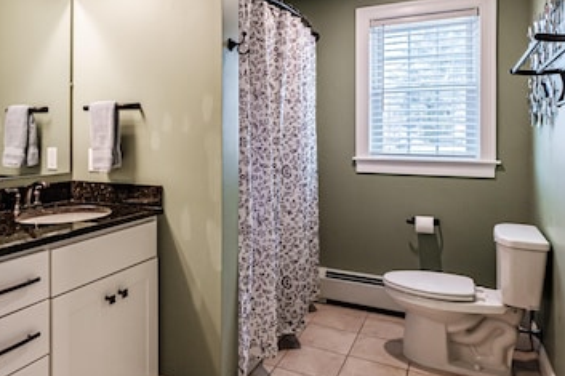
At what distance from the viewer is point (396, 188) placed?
333 centimetres

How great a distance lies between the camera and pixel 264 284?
2.41 meters

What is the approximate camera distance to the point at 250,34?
2206 mm

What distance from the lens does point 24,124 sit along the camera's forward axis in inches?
77.8

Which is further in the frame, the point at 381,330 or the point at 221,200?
the point at 381,330

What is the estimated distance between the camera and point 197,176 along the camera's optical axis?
195cm

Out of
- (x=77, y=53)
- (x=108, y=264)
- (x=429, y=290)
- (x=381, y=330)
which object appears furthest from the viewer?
(x=381, y=330)

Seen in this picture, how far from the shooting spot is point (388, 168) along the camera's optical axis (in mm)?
3331

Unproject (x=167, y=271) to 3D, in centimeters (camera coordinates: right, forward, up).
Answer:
(-54, 205, -38)

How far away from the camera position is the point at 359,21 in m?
3.25

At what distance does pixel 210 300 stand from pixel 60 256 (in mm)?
735

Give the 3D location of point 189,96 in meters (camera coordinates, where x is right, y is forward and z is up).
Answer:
(-0.42, 1.91, 0.41)

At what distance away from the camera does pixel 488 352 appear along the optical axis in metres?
2.67

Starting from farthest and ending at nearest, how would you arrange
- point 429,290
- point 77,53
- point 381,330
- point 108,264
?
point 381,330 → point 429,290 → point 77,53 → point 108,264

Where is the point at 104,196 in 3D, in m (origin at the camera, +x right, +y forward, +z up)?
(-0.89, 2.13, -0.04)

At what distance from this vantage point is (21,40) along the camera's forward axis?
191 cm

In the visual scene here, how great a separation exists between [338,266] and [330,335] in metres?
0.63

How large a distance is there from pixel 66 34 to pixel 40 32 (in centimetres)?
12

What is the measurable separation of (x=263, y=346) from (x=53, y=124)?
1.57m

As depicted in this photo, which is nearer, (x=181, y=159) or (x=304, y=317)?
(x=181, y=159)

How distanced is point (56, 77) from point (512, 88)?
2.74m

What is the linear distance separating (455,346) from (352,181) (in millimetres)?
1228
